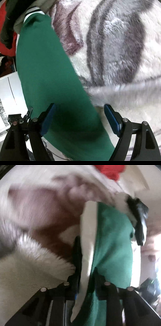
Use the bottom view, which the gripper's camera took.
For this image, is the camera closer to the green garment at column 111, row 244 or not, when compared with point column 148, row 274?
Yes.
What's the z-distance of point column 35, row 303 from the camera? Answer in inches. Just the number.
1.9
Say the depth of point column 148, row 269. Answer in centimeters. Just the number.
101.4
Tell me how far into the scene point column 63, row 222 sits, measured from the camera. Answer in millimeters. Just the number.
179
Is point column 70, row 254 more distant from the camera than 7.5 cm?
Yes.
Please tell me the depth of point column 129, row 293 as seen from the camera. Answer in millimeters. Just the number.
54
